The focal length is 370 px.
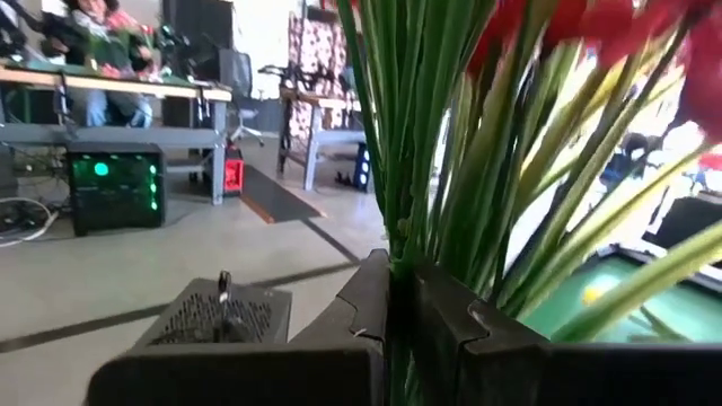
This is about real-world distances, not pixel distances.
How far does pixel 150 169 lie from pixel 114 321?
1.00m

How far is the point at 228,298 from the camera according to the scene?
0.81 meters

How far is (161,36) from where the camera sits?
2369 millimetres

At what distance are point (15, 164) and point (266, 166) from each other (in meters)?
1.94

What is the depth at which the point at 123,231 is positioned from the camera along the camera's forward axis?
6.992 ft

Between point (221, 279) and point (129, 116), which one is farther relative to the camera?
point (129, 116)

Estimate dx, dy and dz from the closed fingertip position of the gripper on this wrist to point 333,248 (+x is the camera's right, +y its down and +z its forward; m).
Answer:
(-0.208, 0.245, 2.207)

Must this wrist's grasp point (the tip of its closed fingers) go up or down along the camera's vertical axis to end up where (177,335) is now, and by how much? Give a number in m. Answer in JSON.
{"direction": "down", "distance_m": 0.224}

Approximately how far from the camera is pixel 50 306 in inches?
58.60

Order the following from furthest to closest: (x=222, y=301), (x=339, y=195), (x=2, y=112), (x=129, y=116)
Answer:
1. (x=339, y=195)
2. (x=129, y=116)
3. (x=2, y=112)
4. (x=222, y=301)

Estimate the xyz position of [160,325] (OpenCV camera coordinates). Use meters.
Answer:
(-0.396, 0.230, 0.704)

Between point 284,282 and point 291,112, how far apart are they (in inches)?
80.03

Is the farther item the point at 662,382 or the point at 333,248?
the point at 333,248

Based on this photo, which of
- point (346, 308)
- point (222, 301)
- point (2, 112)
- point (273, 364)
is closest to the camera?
point (273, 364)

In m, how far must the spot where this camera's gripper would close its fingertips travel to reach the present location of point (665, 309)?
0.62

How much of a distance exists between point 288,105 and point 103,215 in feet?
6.07

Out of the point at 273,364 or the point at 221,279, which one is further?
the point at 221,279

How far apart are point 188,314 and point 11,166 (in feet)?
6.91

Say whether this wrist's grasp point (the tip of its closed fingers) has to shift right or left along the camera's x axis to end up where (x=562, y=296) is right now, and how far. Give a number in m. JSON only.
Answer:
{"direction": "right", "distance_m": 0.276}

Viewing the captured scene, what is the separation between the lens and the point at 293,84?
11.162 feet

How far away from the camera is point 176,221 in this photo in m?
2.34

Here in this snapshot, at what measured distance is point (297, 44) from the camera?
3.58m

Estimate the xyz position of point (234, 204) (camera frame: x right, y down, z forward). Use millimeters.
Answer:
(-974, -16, 2724)

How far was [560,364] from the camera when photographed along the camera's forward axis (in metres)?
0.03

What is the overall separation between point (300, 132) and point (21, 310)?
8.087 feet

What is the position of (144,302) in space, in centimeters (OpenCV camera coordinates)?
(-96.4, 42.1, 159.0)

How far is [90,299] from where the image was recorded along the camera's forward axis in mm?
1558
